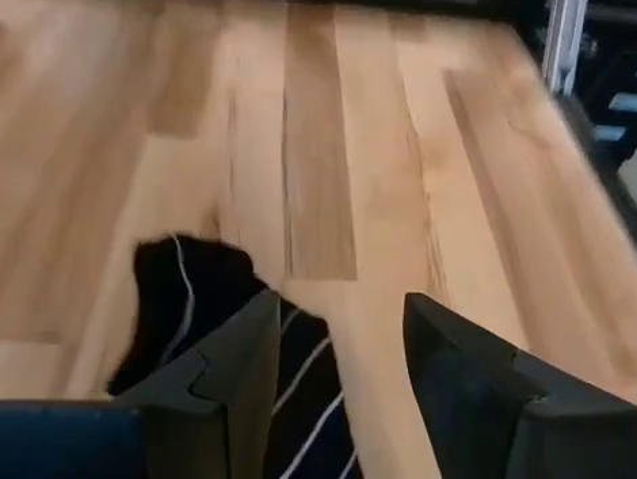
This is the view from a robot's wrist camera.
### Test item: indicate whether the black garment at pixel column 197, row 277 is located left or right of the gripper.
The black garment at pixel column 197, row 277 lies to the gripper's left.

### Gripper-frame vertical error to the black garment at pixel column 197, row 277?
For the arm to point straight at the black garment at pixel column 197, row 277, its up/down shift in gripper coordinates is 42 mm down.

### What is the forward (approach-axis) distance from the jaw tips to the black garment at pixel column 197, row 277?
Along where the gripper points, the separation between its tips and the black garment at pixel column 197, row 277 is 112 mm.

